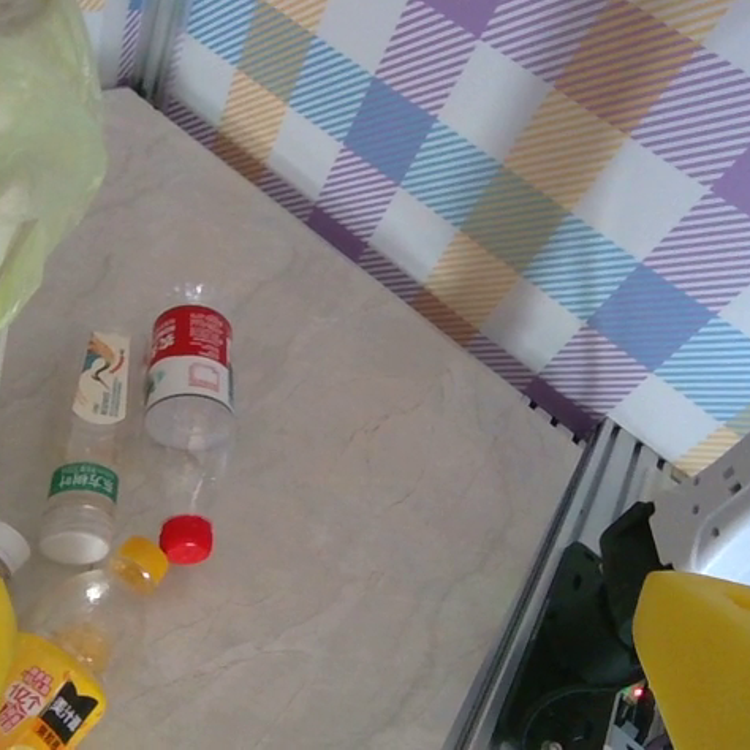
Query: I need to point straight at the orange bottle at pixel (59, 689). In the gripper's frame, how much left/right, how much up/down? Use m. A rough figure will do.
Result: left 0.12, then down 0.18
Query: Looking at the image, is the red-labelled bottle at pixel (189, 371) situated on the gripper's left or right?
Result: left
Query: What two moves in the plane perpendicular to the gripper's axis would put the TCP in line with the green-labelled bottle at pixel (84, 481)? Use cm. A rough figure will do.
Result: left 14, then down 14
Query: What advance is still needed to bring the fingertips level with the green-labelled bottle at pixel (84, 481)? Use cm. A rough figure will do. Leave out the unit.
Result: 23
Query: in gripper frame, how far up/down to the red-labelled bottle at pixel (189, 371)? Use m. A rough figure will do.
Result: down 0.12
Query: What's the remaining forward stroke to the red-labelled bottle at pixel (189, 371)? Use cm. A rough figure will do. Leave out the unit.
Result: 32
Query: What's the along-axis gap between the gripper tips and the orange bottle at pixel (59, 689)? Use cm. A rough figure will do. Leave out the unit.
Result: 12
